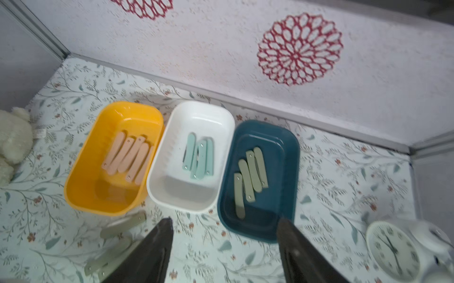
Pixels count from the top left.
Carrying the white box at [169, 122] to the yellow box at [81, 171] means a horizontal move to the left in the frame.
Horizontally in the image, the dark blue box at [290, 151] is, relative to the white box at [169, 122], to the right.
